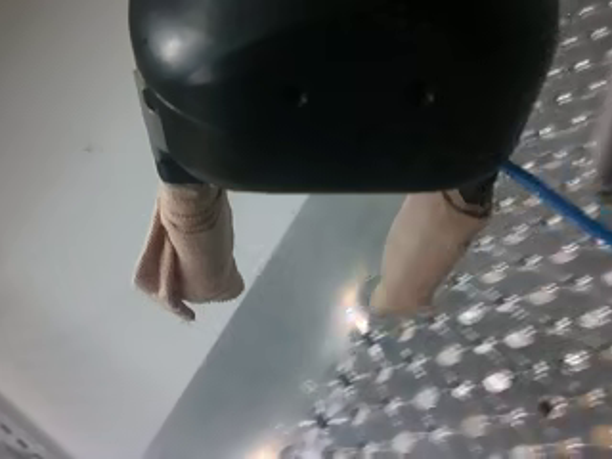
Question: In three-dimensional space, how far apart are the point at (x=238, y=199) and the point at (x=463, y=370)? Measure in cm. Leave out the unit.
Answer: 88.7

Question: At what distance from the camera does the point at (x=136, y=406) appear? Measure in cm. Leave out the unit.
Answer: 100.0

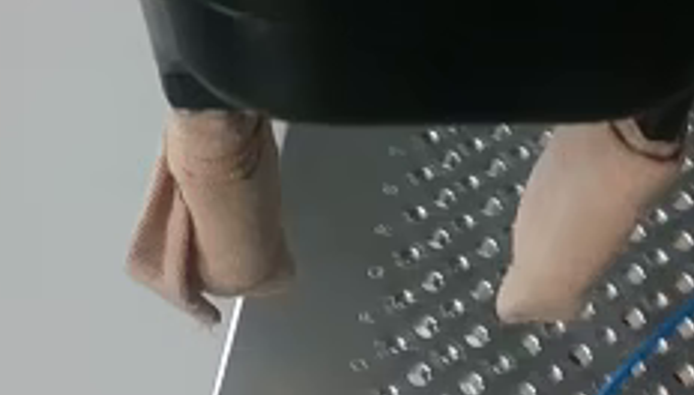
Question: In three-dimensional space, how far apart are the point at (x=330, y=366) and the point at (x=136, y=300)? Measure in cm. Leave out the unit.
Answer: 8.0

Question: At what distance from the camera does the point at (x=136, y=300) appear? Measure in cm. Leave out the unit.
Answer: 35.3

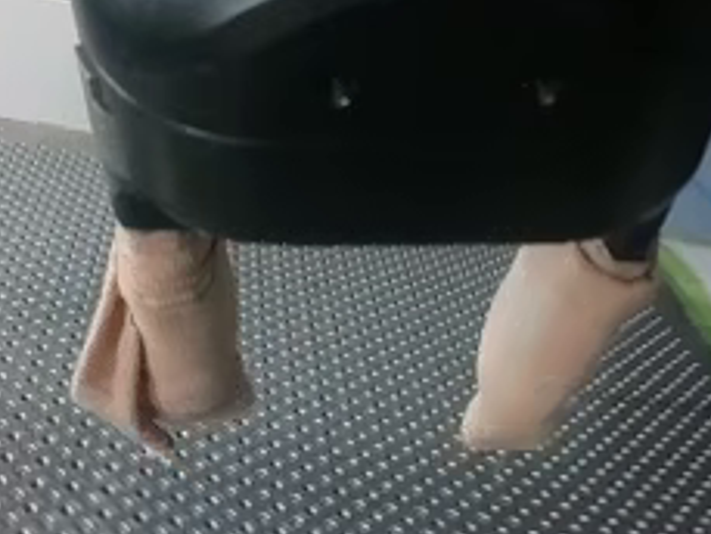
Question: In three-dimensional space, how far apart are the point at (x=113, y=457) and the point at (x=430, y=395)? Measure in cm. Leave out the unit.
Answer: 24.6

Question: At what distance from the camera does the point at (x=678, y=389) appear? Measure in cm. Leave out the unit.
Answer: 79.2

